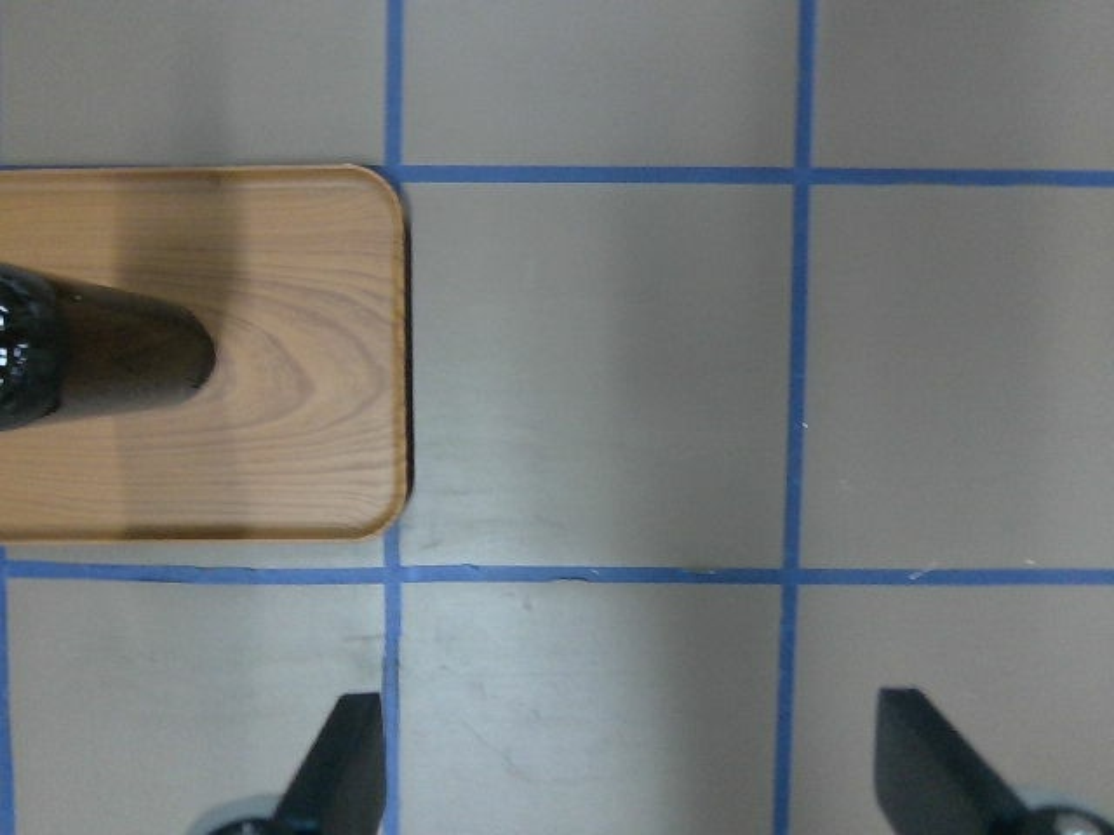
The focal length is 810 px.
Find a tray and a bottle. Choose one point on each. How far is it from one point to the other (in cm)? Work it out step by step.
Tray: pixel (284, 260), depth ~ 47.7 cm
Bottle: pixel (87, 348), depth ~ 35.5 cm
Offset across the image ~ 7.7 cm
Depth offset = 47.7 - 35.5 = 12.2 cm
Total distance = sqrt(offset across the image**2 + depth offset**2) = sqrt(7.7**2 + 12.2**2) = 14.4 cm
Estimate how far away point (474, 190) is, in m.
0.477
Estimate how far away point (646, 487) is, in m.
0.486
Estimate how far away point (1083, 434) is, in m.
0.483
